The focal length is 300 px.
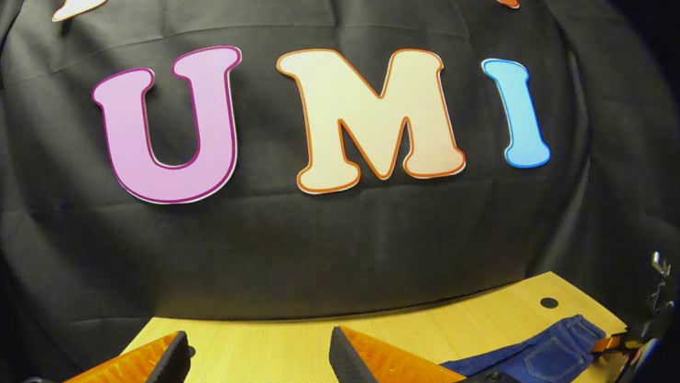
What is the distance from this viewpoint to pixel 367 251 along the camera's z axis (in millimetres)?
525

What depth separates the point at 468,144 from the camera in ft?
1.76

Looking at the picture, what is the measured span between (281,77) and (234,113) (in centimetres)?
10.8

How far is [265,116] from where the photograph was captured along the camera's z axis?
46.0 cm

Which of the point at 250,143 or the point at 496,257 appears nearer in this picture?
the point at 250,143

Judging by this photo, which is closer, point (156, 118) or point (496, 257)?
point (156, 118)

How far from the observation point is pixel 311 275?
1.708 ft

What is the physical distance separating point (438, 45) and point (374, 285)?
22.30 inches

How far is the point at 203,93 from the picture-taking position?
43.2 cm

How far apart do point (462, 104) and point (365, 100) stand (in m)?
0.21

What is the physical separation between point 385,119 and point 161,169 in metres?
0.40

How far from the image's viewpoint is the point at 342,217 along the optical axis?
0.50 metres

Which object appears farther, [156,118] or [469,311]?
[469,311]

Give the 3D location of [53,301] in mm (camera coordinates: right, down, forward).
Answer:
(-702, 319, 420)

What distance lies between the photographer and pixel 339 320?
61.2 cm

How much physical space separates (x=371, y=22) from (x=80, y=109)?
0.61 m

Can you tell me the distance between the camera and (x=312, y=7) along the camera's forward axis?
0.47m

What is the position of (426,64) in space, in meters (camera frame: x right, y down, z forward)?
(0.185, -0.275, 0.509)

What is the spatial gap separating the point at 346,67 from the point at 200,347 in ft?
2.24

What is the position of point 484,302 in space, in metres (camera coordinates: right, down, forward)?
(0.412, 0.316, 0.673)

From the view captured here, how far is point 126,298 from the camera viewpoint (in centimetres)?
47.7
